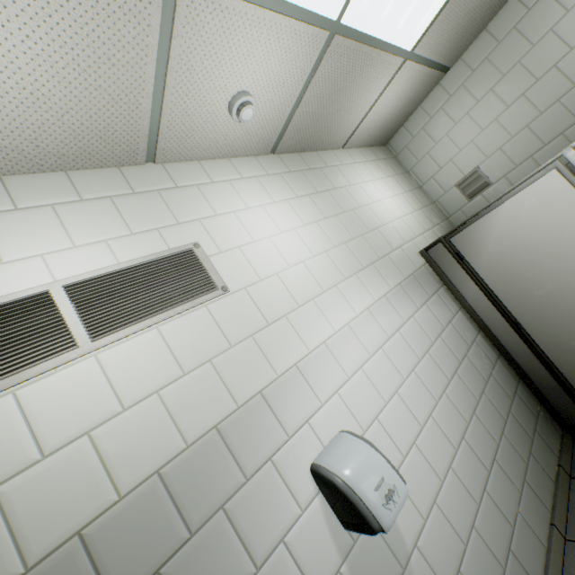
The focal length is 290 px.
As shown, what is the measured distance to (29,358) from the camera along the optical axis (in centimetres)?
102

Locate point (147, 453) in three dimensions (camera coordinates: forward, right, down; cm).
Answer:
(106, -52, 61)

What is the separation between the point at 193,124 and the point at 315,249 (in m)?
1.07

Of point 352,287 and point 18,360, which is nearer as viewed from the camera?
point 18,360

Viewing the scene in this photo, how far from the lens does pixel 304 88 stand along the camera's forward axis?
6.40 feet

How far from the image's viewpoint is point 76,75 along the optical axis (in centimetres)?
114

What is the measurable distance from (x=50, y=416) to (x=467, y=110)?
13.1 ft

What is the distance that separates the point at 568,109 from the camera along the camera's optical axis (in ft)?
8.14

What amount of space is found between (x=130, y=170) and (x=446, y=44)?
2.83 metres

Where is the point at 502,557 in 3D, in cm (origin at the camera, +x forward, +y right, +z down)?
(155, 116, 145)

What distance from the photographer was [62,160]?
1389mm

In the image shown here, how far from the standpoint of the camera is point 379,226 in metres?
2.60

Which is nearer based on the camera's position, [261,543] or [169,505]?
[169,505]

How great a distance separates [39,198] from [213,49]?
107 cm

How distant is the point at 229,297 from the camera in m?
1.53

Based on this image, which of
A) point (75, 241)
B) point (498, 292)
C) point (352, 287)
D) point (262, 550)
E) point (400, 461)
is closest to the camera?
point (262, 550)

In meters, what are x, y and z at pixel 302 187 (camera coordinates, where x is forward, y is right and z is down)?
(2.33, 0.12, -0.81)

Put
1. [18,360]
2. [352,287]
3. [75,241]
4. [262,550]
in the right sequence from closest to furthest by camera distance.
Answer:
[18,360] < [262,550] < [75,241] < [352,287]

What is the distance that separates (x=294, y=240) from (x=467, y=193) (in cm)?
241

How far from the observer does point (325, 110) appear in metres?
2.28

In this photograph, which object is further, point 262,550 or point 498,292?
point 498,292

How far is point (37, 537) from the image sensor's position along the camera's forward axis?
848 mm

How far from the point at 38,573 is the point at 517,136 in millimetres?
4176
